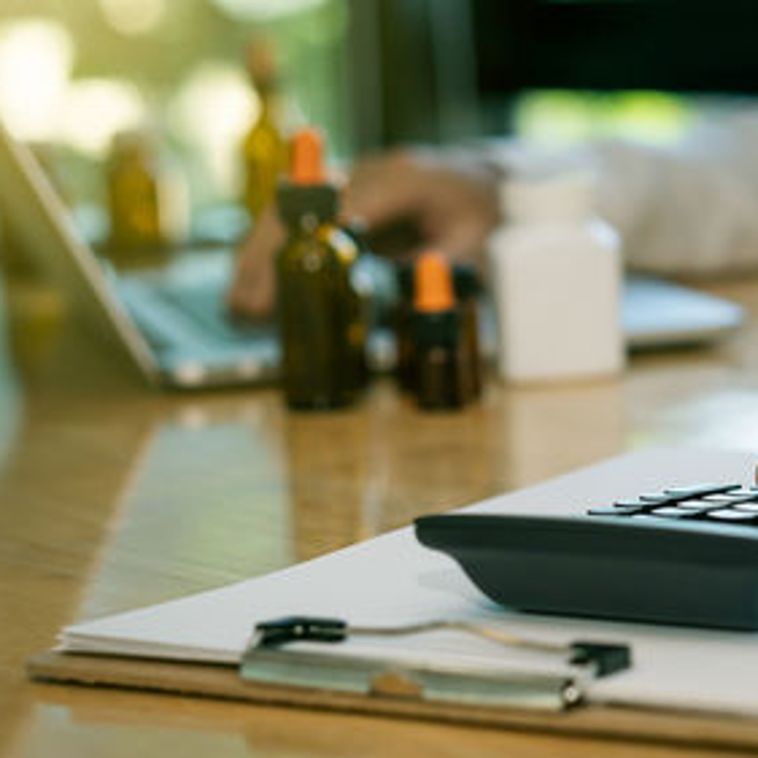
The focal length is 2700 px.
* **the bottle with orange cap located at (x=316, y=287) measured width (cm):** 3.0
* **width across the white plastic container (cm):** 5.4
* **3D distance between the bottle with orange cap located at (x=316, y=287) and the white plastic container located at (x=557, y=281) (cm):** 11.0
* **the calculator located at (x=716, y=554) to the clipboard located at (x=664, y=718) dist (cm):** 4.8
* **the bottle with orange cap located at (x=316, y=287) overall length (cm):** 11.2
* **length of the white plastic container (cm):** 8.6
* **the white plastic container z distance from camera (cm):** 114.7
